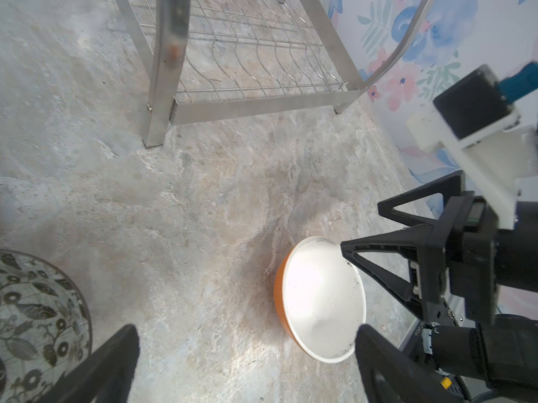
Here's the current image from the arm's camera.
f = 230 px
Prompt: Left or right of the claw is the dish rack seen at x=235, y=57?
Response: Left.

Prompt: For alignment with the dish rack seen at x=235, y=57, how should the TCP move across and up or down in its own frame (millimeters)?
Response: Left by 18 mm and up by 125 mm.

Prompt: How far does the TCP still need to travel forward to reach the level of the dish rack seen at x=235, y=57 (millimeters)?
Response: About 375 mm.

